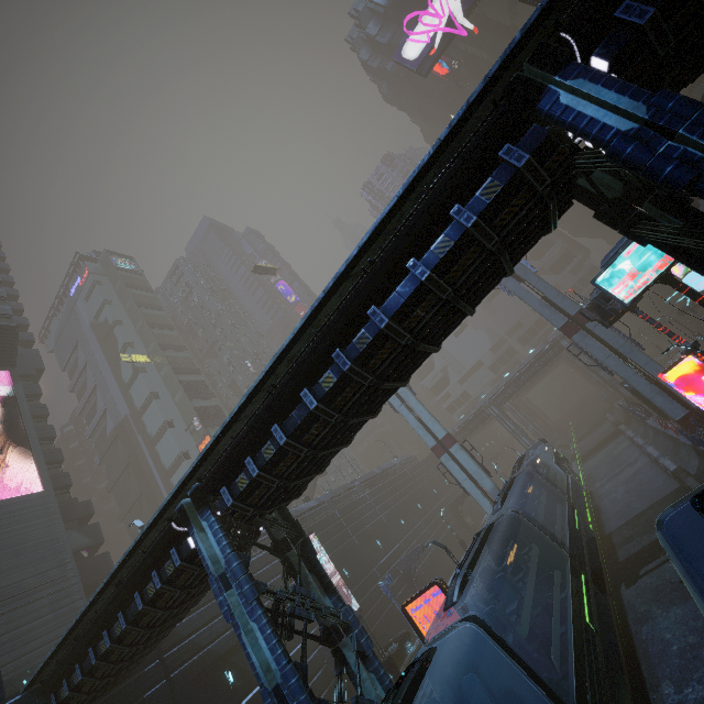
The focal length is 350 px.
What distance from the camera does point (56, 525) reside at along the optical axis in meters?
28.6

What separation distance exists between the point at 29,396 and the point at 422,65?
62.8 meters

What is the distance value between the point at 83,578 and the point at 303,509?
61.8ft

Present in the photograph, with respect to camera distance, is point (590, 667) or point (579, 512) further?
point (579, 512)

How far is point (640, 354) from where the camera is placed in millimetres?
23844

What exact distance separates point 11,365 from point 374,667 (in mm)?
44671

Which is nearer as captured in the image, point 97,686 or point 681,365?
point 97,686

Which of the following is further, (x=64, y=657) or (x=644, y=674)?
(x=64, y=657)

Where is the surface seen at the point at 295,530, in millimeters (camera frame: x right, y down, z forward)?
(-1911, 6030, 11875)

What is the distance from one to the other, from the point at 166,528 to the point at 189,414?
4951 centimetres

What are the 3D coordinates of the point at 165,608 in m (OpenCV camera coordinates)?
(-6.31, 8.69, 11.91)

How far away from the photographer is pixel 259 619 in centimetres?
915

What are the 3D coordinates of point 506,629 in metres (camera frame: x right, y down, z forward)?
(4.29, 7.72, 9.78)

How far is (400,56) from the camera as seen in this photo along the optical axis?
48344mm

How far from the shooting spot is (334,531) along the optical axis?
3194cm

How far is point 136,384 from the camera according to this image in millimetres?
58906

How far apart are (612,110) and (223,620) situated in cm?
2772

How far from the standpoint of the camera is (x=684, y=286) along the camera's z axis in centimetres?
1168

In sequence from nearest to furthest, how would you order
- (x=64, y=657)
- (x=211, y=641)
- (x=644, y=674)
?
(x=644, y=674) < (x=64, y=657) < (x=211, y=641)

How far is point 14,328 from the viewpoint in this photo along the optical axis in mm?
36312

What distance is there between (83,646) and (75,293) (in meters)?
79.4

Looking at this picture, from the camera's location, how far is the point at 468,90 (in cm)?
7412

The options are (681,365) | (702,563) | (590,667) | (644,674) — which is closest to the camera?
(702,563)
